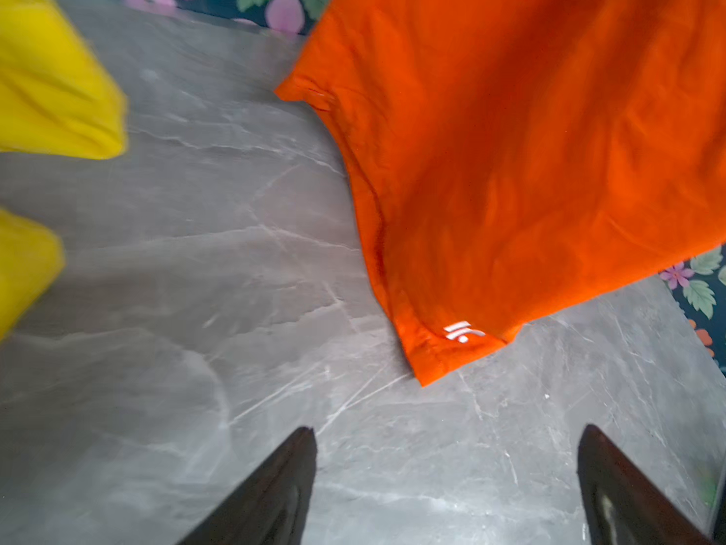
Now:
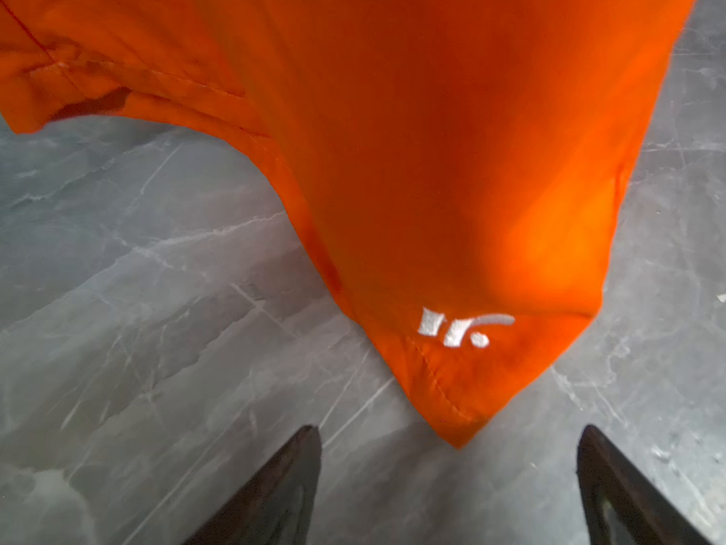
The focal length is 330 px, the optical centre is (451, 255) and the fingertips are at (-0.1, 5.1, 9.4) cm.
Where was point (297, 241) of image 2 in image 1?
[365, 272]
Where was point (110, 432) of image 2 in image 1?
[238, 343]
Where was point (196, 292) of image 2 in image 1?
[301, 276]
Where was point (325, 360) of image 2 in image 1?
[371, 351]
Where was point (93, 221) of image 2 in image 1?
[231, 187]
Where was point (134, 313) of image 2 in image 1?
[258, 271]
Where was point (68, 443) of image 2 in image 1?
[208, 339]
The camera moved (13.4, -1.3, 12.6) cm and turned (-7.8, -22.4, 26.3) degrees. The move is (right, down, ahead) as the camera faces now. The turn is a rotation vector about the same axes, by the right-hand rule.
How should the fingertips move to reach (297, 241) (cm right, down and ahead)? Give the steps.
Match in image 1: (365, 272)
Lens distortion: small
Corrected for the turn = (365, 272) rotated by (7.8, 22.4, -26.3) degrees = (498, 235)
Shift in x = 498 - 297 = 201 px
Pixels from centre = 498 - 451 = 47 px
Depth = (focal length * move right - pixels from centre * move ahead) / shift = (330 * 13.4 - 47 * 12.6) / 201 = (4422 - 592.2) / 201 = 3829.8 / 201 = 19.1 cm
Right of the camera = (x - centre x) * depth / focal length = (297 - 451) * 19.1 / 330 = -8.9 cm
Down from the camera = (y - centre y) * depth / focal length = (241 - 255) * 19.1 / 330 = -0.8 cm
From the fingertips = (right, down, depth) - fingertips = (-8.9, -0.8, 19.1) - (-0.1, 5.1, 9.4) = (-8.8, -5.9, 9.7) cm
Between the fingers? no
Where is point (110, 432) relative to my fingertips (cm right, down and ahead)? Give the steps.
Match in image 1: (238, 343)
Lens distortion: small
Corrected for the turn = (238, 343) rotated by (7.8, 22.4, -26.3) degrees = (430, 334)
Shift in x = 430 - 110 = 320 px
Pixels from centre = 430 - 451 = -21 px
Depth = (focal length * move right - pixels from centre * move ahead) / shift = (330 * 13.4 - (-21) * 12.6) / 320 = (4422 - (-264.6)) / 320 = 4686.6 / 320 = 14.6 cm
Right of the camera: about -15.1 cm
Down from the camera: about 7.3 cm
From the fingertips = (right, down, depth) - fingertips = (-15.1, 7.3, 14.6) - (-0.1, 5.1, 9.4) = (-15.0, 2.2, 5.2) cm
Between the fingers? no
